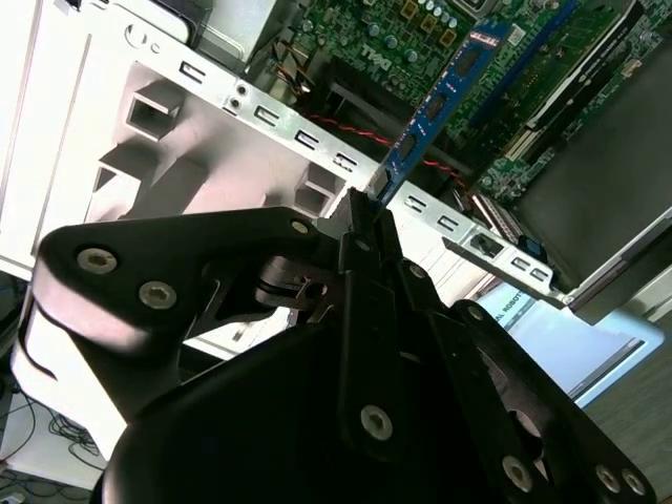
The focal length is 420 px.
From this vantage point, how far off is the spot at pixel (151, 75)? Answer: That's 0.340 meters.
How much farther into the scene does the spot at pixel (231, 153) lie than the spot at pixel (342, 443)? Answer: Approximately 0.315 meters.
If I drew a straight line from the spot at pixel (590, 306) to the spot at pixel (231, 153), how long would it be? Answer: Around 0.306 meters.
